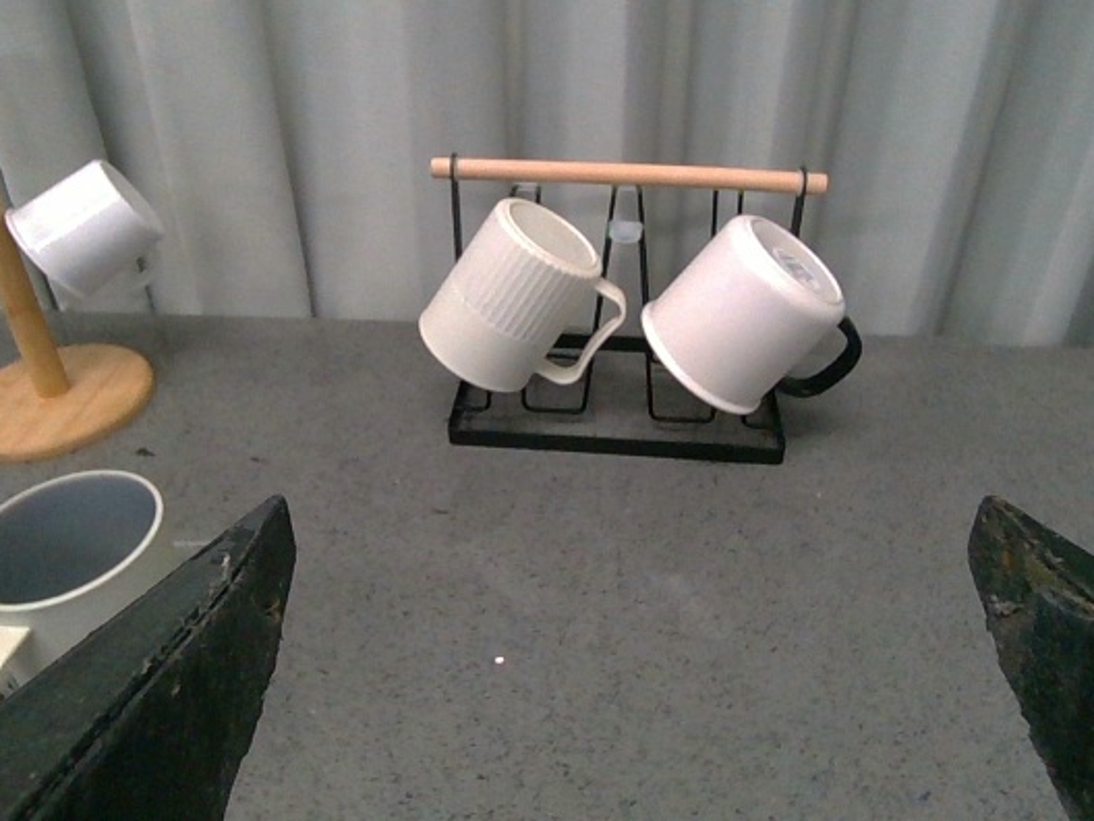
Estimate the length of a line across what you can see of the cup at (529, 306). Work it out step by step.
Physical size ~ 11.7 cm
Endpoints: (474, 385), (581, 232)
Size in pixels = sqrt((581 - 474)**2 + (385 - 232)**2) = 187 px
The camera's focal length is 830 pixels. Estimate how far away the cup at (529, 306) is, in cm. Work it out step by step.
Distance = focal length * physical size / size in pixels = 830 * 11.7 / 187 = 51.9 cm
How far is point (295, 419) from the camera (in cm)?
58.4
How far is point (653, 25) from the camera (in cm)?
59.4
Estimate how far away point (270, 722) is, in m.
0.383
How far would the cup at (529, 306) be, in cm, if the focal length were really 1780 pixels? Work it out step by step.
Distance = focal length * physical size / size in pixels = 1780 * 11.7 / 187 = 111.4 cm
